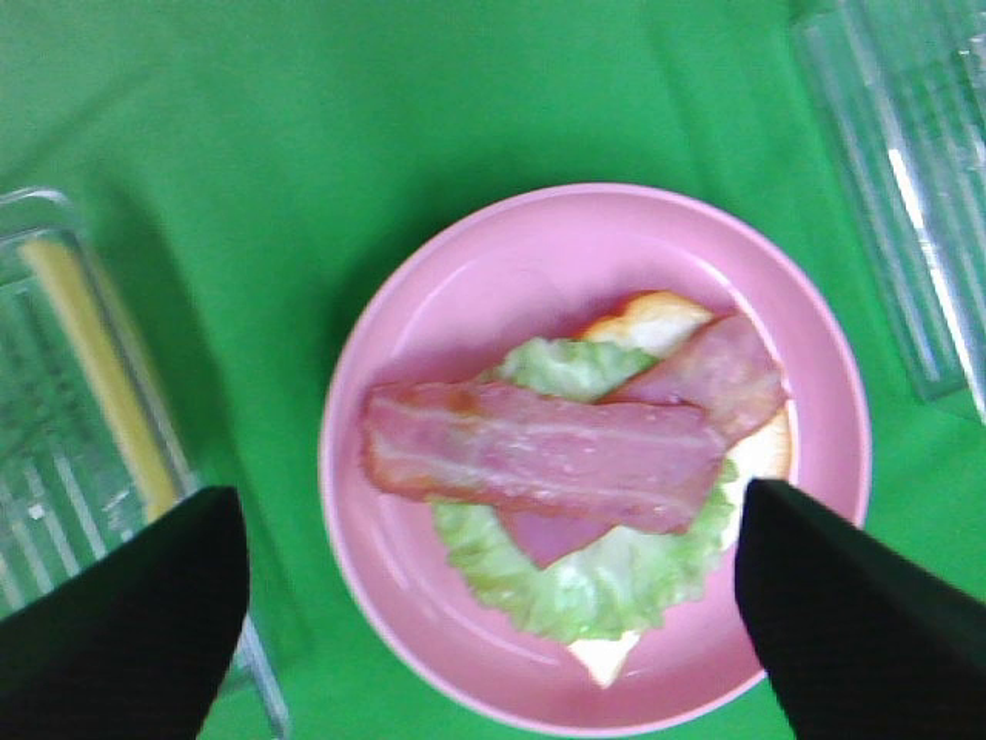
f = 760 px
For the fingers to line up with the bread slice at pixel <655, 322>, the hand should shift 2.6 in right.
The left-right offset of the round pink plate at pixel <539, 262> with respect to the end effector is 0.9 in right.
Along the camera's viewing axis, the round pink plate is 11.7 in out.
